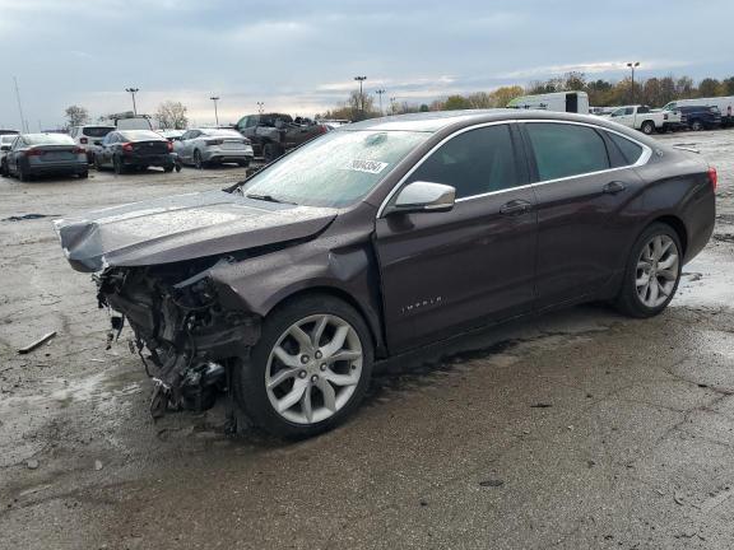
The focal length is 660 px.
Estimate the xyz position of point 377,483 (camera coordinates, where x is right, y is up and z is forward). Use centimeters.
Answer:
(5, -98, 312)

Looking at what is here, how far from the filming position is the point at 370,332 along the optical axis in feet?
12.4

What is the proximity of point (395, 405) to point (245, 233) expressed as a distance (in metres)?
1.38

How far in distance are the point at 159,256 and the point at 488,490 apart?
6.21 feet

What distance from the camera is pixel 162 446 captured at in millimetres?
3589

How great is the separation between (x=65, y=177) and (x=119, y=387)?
20.0 meters

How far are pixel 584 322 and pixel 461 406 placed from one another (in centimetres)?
184

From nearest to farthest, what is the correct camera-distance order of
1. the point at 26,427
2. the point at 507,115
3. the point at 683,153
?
the point at 26,427 → the point at 507,115 → the point at 683,153

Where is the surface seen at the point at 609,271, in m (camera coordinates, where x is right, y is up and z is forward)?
(1.80, 0.02, 4.91)

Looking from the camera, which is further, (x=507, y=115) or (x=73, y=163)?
(x=73, y=163)

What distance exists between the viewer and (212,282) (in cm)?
317

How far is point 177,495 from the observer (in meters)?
3.10

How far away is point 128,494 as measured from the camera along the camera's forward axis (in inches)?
124

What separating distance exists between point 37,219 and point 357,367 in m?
10.3

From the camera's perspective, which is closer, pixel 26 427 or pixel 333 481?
pixel 333 481

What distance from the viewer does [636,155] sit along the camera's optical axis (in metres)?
5.17

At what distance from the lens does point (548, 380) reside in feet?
13.8

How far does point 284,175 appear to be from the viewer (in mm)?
4704

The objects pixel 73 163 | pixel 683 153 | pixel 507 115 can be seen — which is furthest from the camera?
pixel 73 163

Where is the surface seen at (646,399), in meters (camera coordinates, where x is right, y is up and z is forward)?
(1.63, -0.73, 3.88)

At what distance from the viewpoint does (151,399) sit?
165 inches

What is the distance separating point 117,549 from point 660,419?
279 cm

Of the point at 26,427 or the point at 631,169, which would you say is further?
the point at 631,169
